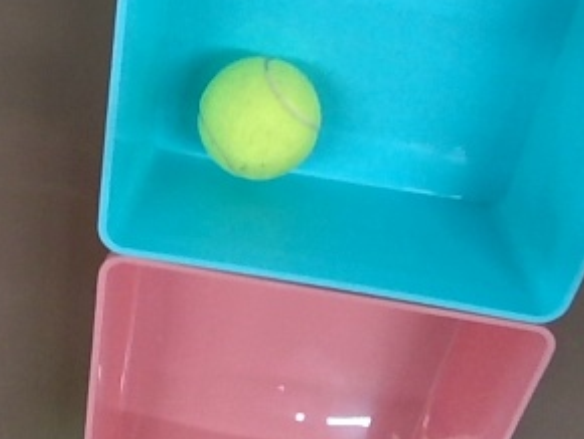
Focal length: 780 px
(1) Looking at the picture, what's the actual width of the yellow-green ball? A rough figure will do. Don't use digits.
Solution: Sixty-four millimetres.
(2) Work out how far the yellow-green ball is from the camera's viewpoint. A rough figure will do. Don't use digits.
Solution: Three hundred ninety-four millimetres.
